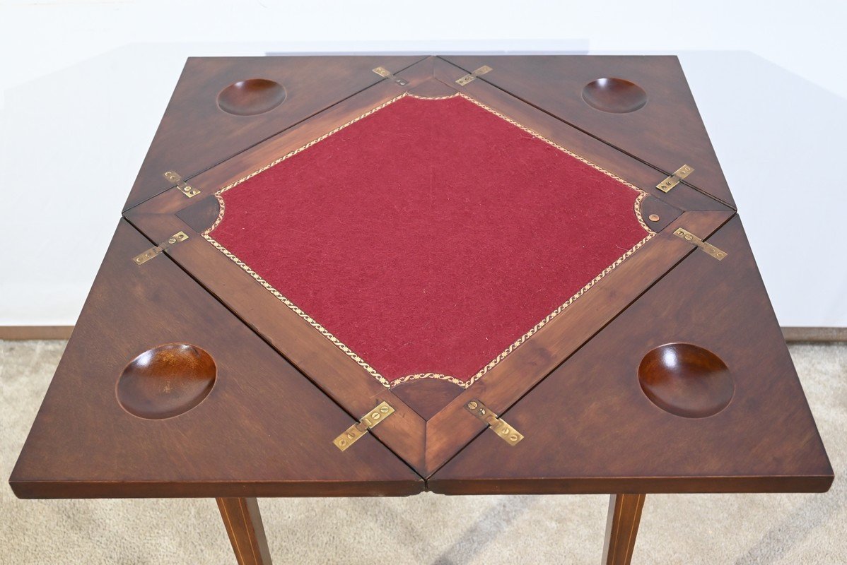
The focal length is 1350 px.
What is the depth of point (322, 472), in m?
1.330
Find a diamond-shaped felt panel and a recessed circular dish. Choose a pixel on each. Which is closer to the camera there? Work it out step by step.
Diamond-shaped felt panel: at (430, 234), depth ≈ 157.6 cm
Recessed circular dish: at (166, 381), depth ≈ 141.9 cm
Compare the depths: 141.9 < 157.6
Closer to the camera: recessed circular dish
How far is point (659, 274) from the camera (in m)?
1.512
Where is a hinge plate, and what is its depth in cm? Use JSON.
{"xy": [363, 425], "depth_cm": 137.0}
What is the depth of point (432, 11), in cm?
193.8
